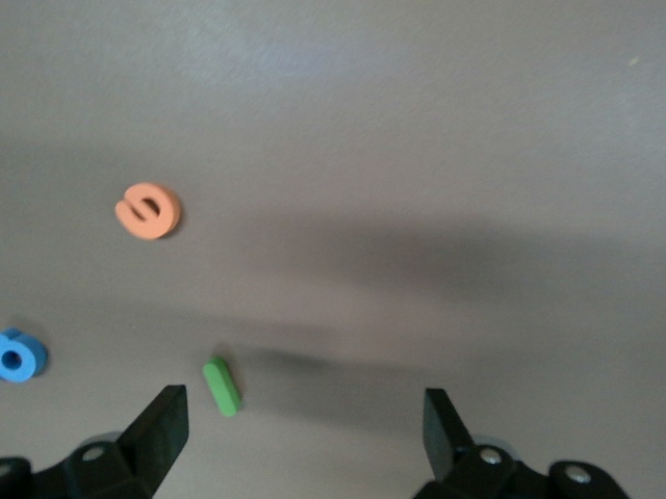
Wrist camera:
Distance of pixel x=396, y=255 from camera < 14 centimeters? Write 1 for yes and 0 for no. 0
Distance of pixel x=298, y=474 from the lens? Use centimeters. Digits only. 23
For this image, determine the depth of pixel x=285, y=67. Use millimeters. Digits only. 175
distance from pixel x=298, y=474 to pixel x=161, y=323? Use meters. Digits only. 0.11
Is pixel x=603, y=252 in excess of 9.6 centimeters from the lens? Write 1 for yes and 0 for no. 1
